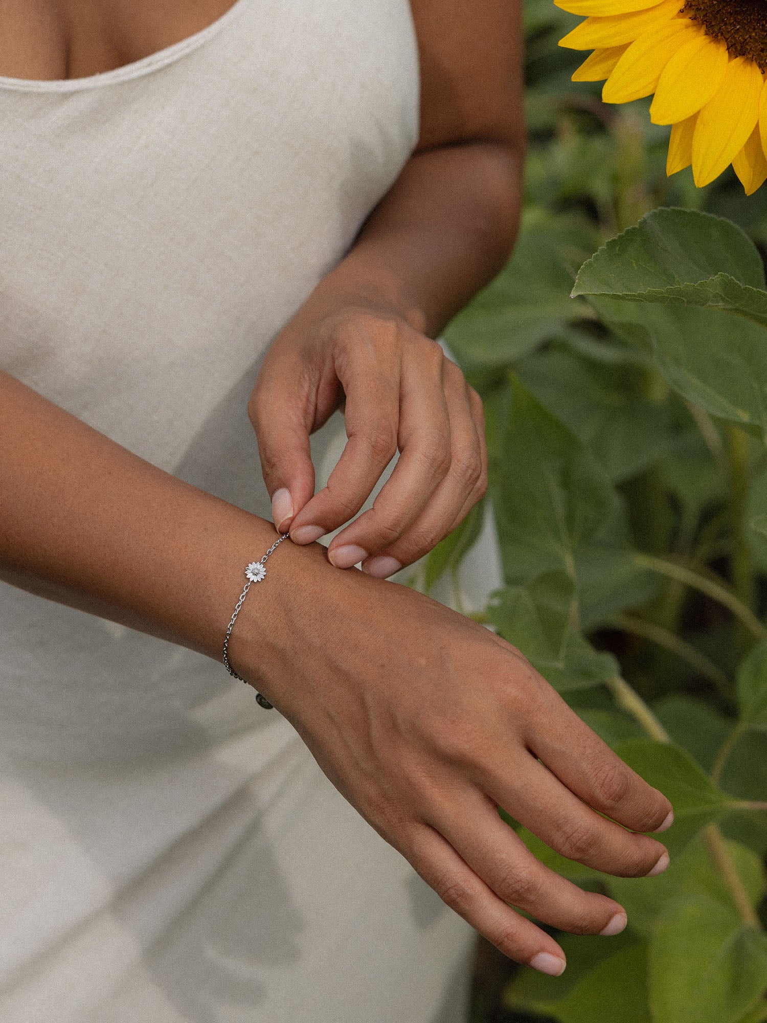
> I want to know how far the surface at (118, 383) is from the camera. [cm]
63.6 cm.
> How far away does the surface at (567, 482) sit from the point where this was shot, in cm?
76.1 cm.
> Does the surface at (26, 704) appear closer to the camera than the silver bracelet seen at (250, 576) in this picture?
No.
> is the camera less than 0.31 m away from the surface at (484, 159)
No.
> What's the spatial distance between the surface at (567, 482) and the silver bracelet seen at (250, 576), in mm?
282 mm.
